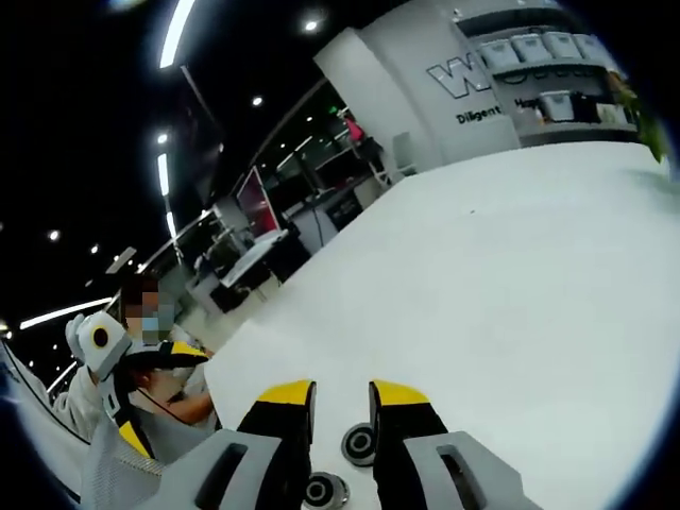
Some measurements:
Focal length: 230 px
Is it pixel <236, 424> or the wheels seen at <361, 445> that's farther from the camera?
Pixel <236, 424> is further.
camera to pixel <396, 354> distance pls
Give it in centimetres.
Close to 24.0 cm.
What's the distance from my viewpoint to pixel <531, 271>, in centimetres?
Looks like 21.0 cm.
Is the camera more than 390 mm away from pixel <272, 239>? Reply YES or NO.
YES
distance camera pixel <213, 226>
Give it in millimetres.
I'd estimate 3804 mm.
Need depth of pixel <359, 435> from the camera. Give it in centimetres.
It's 15.5 cm away.
